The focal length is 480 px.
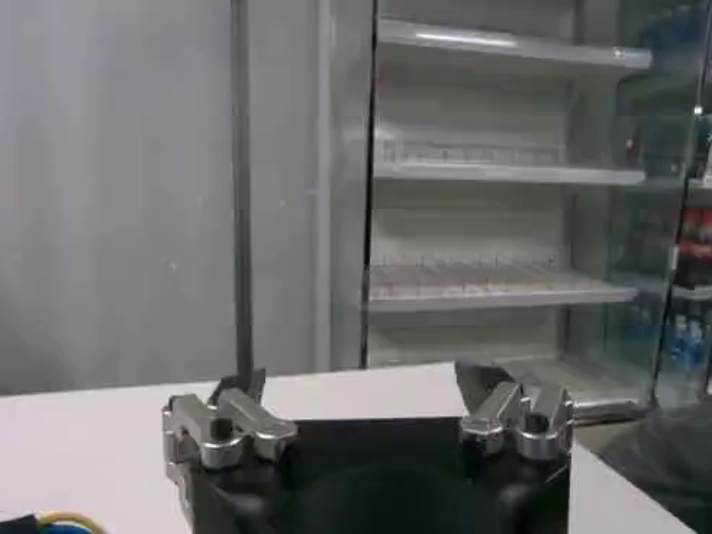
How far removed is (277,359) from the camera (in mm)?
1960

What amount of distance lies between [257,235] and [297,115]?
0.48 metres

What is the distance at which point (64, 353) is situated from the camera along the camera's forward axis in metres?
1.76

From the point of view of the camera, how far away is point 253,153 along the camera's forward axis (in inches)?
71.74

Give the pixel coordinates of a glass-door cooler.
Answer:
(506, 203)

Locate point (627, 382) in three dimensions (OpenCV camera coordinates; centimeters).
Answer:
(96.9, 41.1, 170.4)

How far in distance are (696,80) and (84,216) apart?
207.0cm

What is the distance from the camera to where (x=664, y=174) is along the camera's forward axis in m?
1.58

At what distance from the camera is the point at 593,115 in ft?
5.96

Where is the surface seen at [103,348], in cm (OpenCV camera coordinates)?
(-95.3, 30.9, 179.0)

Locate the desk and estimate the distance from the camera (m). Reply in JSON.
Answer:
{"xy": [28, 434], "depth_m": 0.485}

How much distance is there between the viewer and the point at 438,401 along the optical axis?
0.59 m

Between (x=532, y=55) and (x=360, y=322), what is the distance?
0.93 m

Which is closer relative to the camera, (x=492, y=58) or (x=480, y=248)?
(x=492, y=58)

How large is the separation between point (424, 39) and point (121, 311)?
1.40 metres

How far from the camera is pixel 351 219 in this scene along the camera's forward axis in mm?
1342

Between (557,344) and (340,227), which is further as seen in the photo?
(557,344)

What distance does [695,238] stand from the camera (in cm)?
158.0

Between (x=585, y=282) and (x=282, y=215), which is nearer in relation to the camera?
(x=585, y=282)
